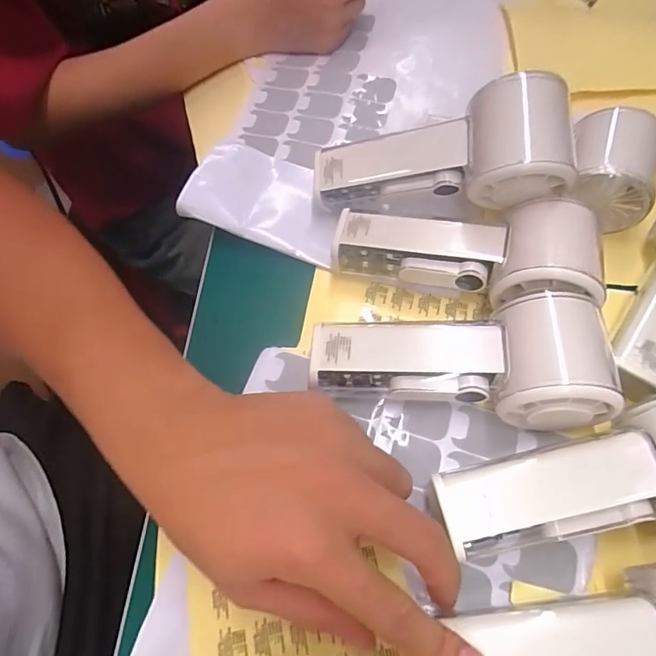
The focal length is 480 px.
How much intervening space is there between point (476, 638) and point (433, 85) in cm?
37.4

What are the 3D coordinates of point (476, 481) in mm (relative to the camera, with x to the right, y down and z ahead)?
(71, 73, 226)

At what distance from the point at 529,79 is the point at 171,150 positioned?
1.222ft

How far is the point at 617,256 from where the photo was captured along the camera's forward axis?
1.011ft

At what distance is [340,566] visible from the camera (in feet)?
0.570

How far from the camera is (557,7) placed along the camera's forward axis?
401 mm

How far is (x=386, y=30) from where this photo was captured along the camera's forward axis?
1.349ft

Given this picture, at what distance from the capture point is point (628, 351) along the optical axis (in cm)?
25.3

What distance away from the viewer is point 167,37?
15.36 inches

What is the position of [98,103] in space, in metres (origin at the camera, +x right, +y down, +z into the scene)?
(-0.208, -0.203, 0.431)

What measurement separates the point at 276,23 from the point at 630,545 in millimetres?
423

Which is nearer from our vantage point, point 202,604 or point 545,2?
point 202,604

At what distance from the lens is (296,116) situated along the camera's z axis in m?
0.374

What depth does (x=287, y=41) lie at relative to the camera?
39.3 cm

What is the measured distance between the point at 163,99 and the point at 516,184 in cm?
33.5

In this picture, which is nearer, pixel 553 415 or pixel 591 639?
pixel 591 639

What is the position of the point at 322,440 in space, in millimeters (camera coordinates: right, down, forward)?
(-2, 47, 197)

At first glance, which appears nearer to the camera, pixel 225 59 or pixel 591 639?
pixel 591 639

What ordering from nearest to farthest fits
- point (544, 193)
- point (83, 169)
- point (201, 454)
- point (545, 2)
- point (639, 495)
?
point (201, 454) < point (639, 495) < point (544, 193) < point (545, 2) < point (83, 169)

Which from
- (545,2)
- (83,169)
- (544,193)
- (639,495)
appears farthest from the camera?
(83,169)

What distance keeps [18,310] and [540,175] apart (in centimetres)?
27.3

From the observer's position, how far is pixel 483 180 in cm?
26.4

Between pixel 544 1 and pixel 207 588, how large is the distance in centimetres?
49.7
